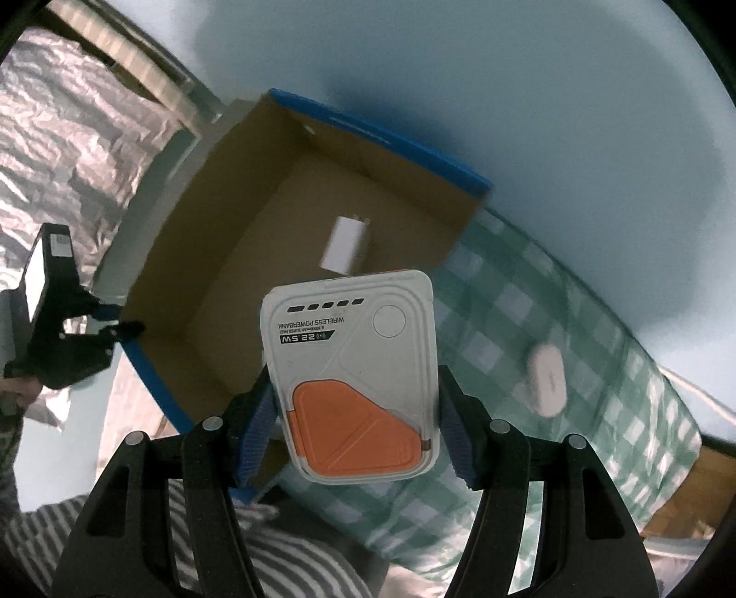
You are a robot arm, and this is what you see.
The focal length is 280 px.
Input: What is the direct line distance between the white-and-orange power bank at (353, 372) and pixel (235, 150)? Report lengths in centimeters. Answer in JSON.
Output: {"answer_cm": 25}
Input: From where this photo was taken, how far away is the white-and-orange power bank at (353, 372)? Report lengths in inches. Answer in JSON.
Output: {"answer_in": 4}
